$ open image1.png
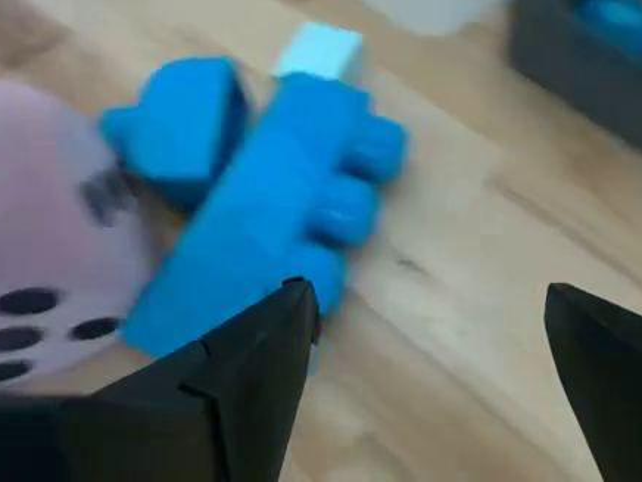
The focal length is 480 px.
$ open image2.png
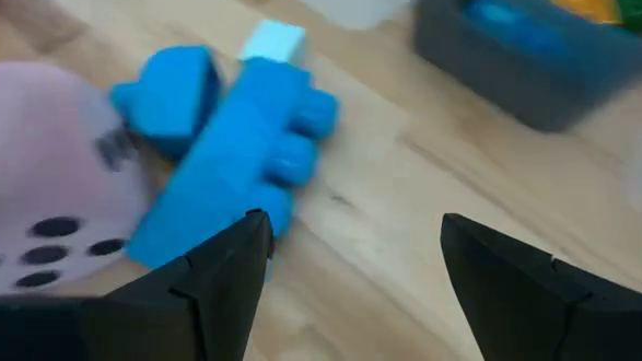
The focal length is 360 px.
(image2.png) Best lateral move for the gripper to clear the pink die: right.
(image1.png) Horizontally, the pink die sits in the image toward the left.
